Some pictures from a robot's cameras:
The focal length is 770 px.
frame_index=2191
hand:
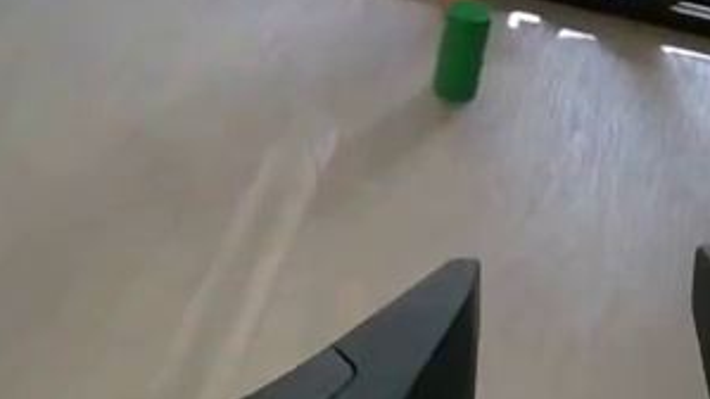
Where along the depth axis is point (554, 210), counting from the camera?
roughly 43.2 cm
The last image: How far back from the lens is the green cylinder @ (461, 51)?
roughly 47.7 cm
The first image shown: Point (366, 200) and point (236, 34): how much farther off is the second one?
roughly 10.7 cm
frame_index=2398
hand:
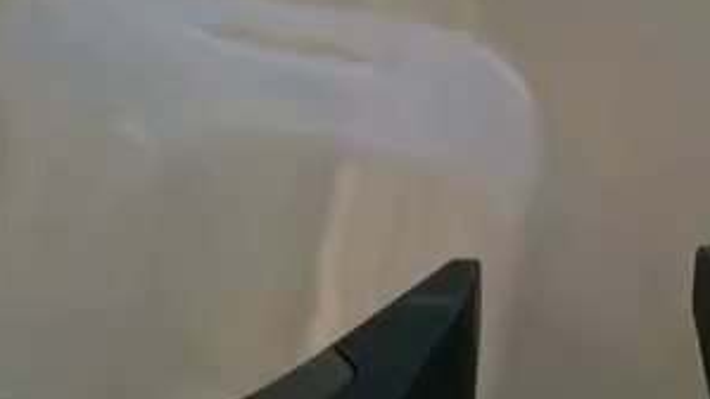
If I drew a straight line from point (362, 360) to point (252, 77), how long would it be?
roughly 21.6 cm
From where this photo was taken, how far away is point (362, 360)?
roughly 7.2 cm
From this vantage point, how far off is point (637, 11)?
roughly 25.0 cm
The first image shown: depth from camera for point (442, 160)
roughly 45.7 cm
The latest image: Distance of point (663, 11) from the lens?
roughly 24.7 cm
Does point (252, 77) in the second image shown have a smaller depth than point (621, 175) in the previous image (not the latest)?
yes
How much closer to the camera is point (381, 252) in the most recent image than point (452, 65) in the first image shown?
23.1 cm
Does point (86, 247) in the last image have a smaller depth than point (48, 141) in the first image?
yes
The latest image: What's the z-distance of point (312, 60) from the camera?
roughly 27.3 cm
